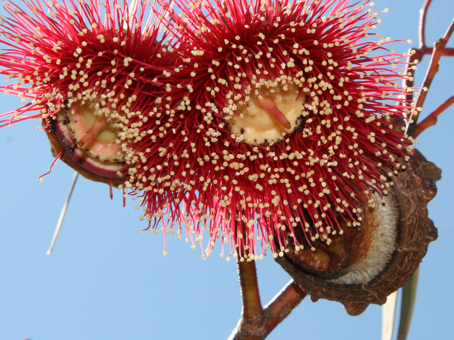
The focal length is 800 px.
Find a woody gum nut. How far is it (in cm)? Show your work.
Location: (373, 245)
Endpoints: (313, 301), (439, 177)
Size in the image = √((439 − 313)² + (301 − 177)²) = 177 px
Physical size ≈ 4.6 cm
Distance = focal length × physical size / size in the image = 800 × 4.6 / 177 = 20.8 cm
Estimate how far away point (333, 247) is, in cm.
20.8
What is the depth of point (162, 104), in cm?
19.1
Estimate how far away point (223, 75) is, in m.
0.195
